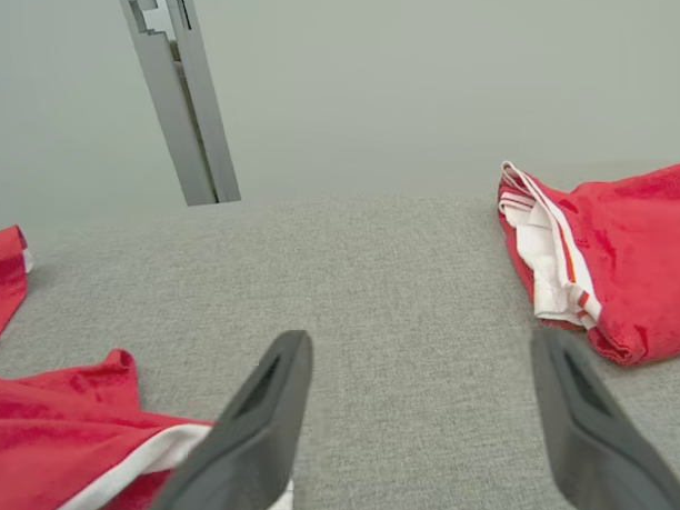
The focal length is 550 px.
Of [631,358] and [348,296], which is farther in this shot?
[348,296]

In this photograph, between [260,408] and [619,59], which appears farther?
[619,59]

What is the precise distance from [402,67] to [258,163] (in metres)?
0.23

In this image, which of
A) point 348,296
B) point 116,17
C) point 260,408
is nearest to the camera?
point 260,408

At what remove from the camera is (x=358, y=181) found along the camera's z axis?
30.73 inches

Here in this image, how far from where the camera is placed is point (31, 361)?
0.969 feet

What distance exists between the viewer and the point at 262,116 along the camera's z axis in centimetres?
74.4

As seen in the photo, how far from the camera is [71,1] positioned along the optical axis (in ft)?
2.22

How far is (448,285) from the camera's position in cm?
31.1

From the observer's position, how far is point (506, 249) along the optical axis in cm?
34.0

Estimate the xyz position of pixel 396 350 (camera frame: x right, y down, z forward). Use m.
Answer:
(0.028, 0.047, 0.267)

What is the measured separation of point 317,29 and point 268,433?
0.68 metres

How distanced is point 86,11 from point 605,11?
2.041 ft

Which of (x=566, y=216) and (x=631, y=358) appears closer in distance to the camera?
(x=631, y=358)

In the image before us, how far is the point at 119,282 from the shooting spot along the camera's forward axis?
0.36 metres

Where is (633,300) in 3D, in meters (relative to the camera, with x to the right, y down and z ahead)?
(0.143, 0.022, 0.252)

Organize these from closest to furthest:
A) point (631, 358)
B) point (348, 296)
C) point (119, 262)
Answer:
1. point (631, 358)
2. point (348, 296)
3. point (119, 262)

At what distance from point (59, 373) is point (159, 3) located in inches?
21.51

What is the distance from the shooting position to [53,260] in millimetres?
399

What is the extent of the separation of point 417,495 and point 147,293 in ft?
0.69

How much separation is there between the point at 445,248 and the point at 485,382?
0.12 m

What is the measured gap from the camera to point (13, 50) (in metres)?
0.70

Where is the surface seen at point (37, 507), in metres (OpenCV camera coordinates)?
(-0.095, 0.080, 0.175)
